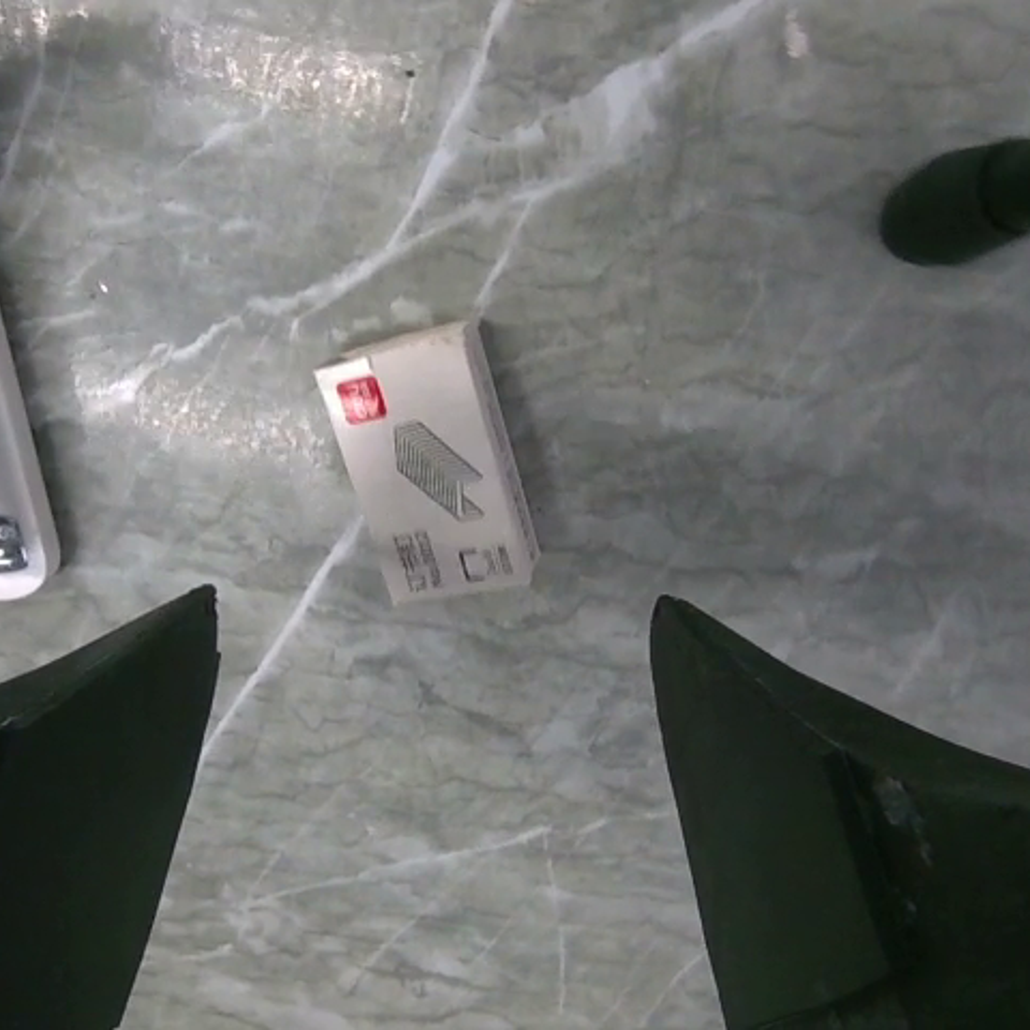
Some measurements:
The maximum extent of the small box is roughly 54 mm.
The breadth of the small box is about 32 mm.
